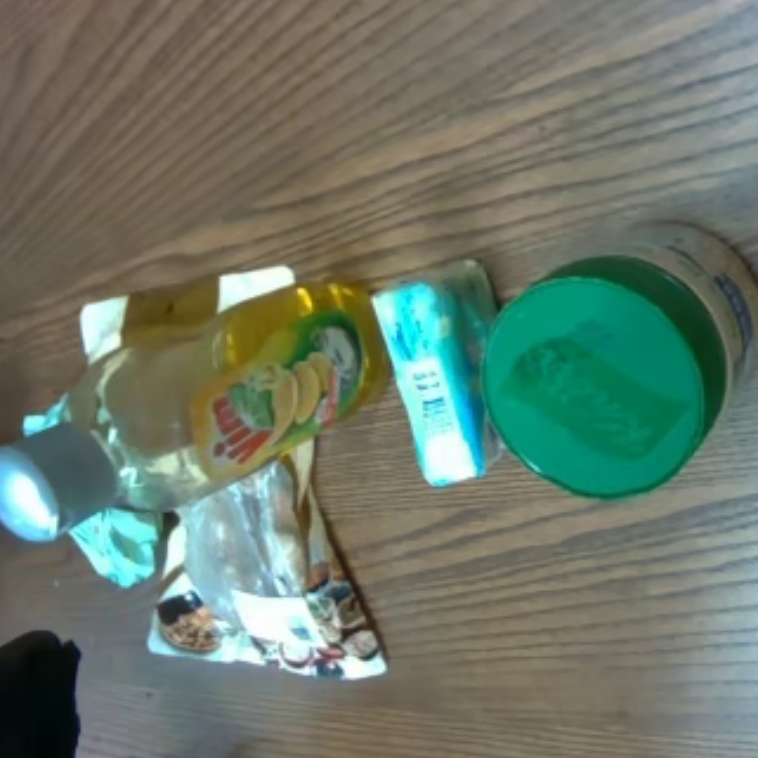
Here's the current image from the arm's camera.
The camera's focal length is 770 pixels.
Asked which side of the green lid the bottle seen at column 190, row 407 is on, which answer would be the truth, right or left?
left
Panning which way, left or right, would carry the green lid out of view before it ever reaches the centre?
left
Would nudging the camera rightward bring the bottle seen at column 190, row 407 closer to the middle of the view?
no
